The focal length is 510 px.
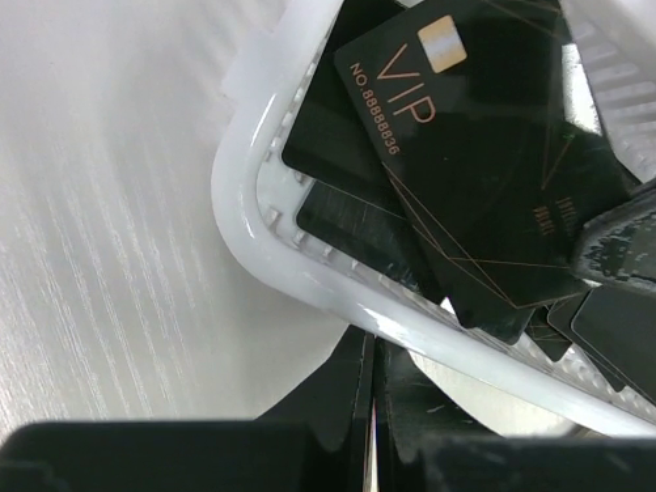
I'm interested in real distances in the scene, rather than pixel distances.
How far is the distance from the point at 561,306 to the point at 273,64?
124 mm

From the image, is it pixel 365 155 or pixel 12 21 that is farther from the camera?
pixel 365 155

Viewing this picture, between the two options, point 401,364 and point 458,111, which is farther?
point 458,111

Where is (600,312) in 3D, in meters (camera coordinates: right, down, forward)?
(0.100, 0.024, 0.179)

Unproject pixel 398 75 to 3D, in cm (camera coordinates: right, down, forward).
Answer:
(1.9, -4.5, 13.5)

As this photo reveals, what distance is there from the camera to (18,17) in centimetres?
11.8

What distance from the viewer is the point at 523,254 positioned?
141mm

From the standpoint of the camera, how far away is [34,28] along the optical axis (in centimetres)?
12.0

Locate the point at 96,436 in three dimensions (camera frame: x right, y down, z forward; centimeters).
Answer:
(-1.5, 1.3, 3.4)

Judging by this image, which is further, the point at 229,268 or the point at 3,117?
the point at 229,268

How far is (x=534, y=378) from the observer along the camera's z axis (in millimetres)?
138

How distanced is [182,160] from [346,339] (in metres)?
0.061

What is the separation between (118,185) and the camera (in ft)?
0.425

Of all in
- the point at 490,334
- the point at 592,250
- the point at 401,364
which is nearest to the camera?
the point at 401,364

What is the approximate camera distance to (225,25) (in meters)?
0.132

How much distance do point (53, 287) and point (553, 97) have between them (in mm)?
136

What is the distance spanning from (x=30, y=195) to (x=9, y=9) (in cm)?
4.0

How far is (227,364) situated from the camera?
0.145 meters

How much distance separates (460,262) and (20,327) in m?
0.114

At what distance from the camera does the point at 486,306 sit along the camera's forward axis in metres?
0.144

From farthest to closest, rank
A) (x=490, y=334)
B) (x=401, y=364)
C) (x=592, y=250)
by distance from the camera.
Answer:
(x=490, y=334) > (x=592, y=250) > (x=401, y=364)

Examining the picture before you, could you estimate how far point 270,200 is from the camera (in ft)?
0.459

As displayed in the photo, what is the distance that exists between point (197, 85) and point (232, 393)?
0.275 feet
